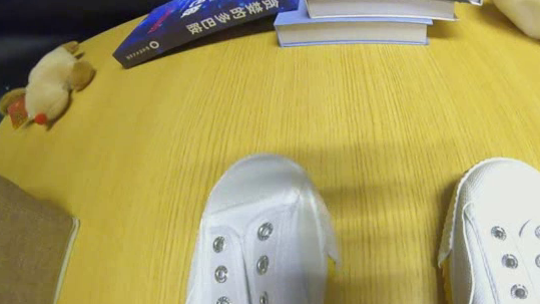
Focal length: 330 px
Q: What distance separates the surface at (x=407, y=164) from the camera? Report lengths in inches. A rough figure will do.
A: 9 in.
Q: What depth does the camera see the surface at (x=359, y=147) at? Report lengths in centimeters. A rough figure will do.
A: 24 cm.
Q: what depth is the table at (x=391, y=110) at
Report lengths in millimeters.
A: 258 mm.
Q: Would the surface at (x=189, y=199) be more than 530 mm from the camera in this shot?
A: No.
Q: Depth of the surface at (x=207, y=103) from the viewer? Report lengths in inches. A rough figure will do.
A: 13 in.
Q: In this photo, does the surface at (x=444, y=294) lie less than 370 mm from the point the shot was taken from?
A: Yes.
